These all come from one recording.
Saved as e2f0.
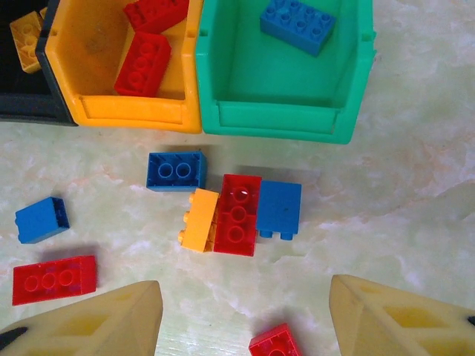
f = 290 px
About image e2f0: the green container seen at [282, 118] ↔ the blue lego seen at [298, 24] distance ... 10.4 cm
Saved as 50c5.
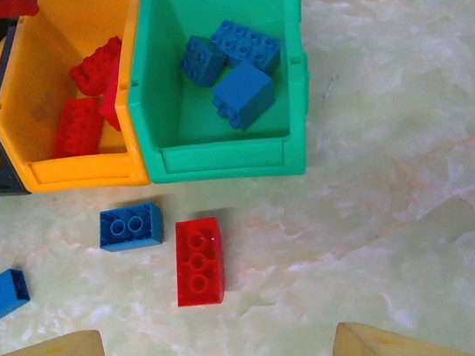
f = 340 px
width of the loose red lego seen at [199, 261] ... 3.5 cm
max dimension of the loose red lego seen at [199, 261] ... 6.4 cm
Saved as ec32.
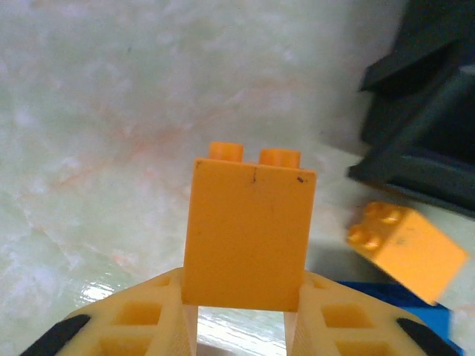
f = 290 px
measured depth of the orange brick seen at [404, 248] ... 13.8 cm
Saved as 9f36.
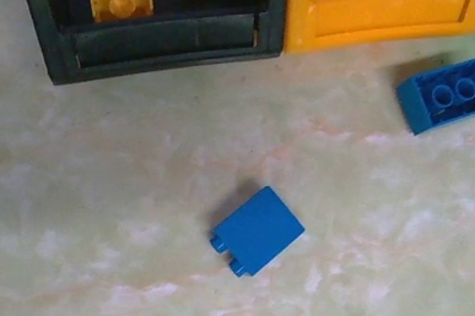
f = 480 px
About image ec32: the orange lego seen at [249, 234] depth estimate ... 7.6 cm
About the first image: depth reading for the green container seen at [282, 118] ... 22.8 cm
